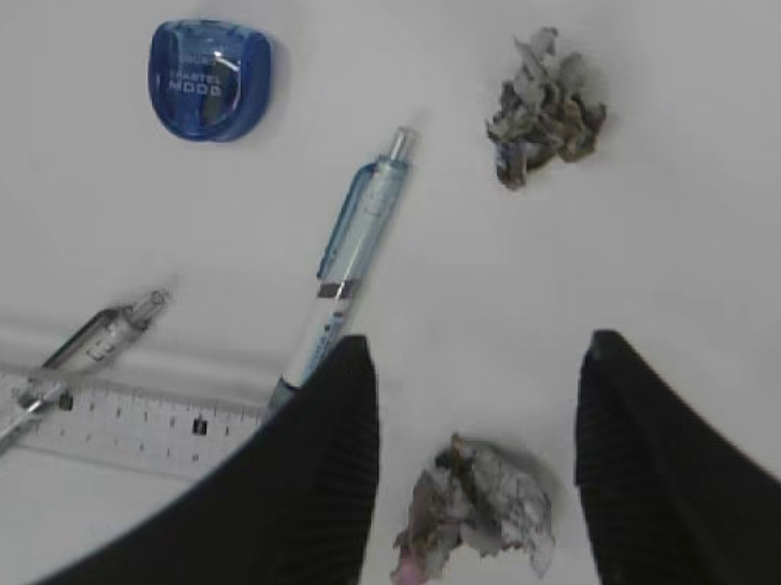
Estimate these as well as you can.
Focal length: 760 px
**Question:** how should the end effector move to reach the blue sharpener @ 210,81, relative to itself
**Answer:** 83mm to the left, 4mm up, 146mm forward.

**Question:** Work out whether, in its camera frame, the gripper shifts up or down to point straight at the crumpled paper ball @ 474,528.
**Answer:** Down.

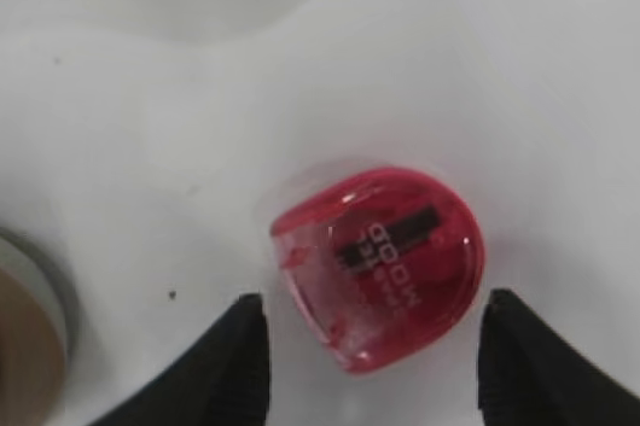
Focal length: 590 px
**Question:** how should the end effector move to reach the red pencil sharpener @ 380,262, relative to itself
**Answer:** 2mm to the right, 11mm up, 1mm forward.

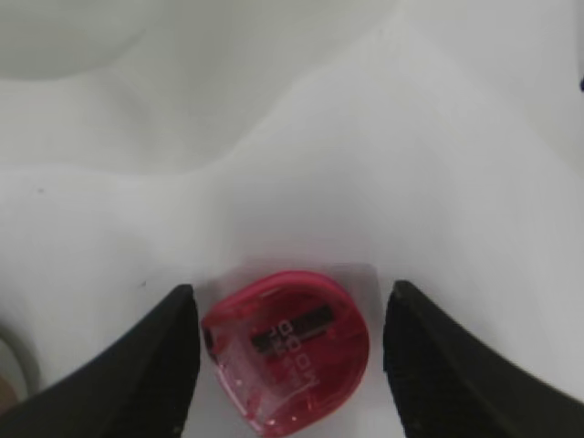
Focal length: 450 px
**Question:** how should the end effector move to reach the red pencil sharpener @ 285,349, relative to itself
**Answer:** 1mm to the left, 8mm down, 12mm back.

